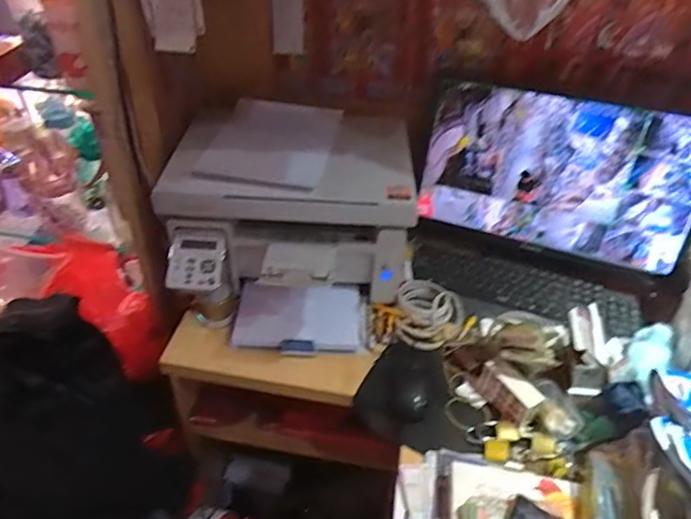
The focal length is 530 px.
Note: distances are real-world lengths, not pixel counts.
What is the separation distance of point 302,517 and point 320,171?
79.6 centimetres

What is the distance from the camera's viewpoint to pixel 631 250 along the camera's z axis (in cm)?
97.4

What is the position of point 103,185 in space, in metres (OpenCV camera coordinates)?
(-0.485, -0.148, 1.049)

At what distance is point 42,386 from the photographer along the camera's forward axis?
3.049 ft

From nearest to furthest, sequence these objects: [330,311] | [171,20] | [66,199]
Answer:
[171,20] → [330,311] → [66,199]

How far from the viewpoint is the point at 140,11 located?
737 millimetres

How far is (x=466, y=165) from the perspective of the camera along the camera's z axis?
3.344 feet

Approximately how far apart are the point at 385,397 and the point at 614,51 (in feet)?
2.46

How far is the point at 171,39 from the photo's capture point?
2.481ft

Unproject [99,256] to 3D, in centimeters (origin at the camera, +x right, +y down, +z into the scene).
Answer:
(-47.5, -0.6, 101.3)

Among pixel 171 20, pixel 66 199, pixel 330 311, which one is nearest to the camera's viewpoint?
pixel 171 20

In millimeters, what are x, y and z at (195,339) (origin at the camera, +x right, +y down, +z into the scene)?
(-252, 133, 882)

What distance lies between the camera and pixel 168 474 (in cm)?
96.3

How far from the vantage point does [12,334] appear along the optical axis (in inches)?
35.93

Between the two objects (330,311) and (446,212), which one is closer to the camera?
(330,311)

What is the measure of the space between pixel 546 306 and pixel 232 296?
55.8 cm

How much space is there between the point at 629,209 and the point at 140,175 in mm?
909

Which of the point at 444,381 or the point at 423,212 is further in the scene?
the point at 423,212

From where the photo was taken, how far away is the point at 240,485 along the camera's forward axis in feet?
4.07

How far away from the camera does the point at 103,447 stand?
0.95 m

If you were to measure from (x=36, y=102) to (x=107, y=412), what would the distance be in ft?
2.14

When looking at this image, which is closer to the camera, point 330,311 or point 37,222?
point 330,311

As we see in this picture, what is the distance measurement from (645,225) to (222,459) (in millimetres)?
1024
